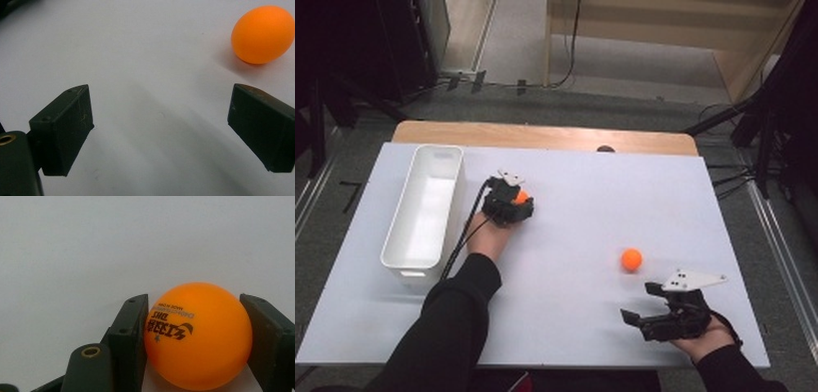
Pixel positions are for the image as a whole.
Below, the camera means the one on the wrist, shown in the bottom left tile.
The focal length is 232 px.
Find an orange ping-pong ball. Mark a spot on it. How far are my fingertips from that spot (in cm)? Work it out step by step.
Where the fingertips would meet: pixel (191, 315), depth: about 11.2 cm
Orange ping-pong ball: pixel (198, 338), depth: about 6.3 cm
Forward = object depth - fingertip depth = 6.3 - 11.2 = -4.9 cm
Right of the fingertips: about -0.2 cm
Down from the fingertips: about 0.5 cm
Total distance = sqrt(forward^2 + right^2 + down^2) = sqrt((-4.9)^2 + (-0.2)^2 + 0.5^2) = 4.9 cm
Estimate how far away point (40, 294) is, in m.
0.124
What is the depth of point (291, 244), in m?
0.138
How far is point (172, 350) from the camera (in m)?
0.065
